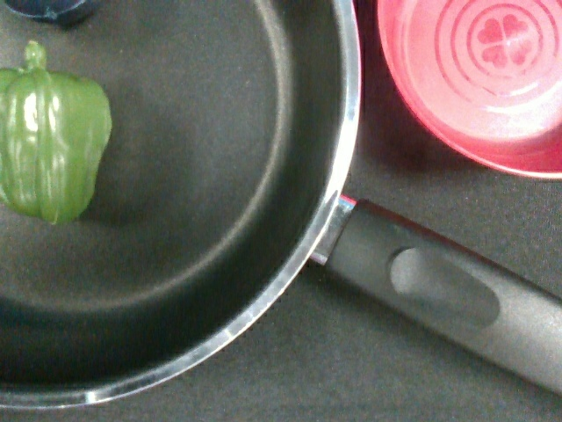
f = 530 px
point (x=280, y=98) camera depth (m):
0.225
depth reading for point (x=84, y=139) (m):
0.195
proximity winner point (x=12, y=84) vs point (x=363, y=161):
point (x=12, y=84)
depth to point (x=101, y=32) (m):
0.228
point (x=341, y=98) camera distance (m):
0.194
range to point (x=532, y=171) (m):
0.178
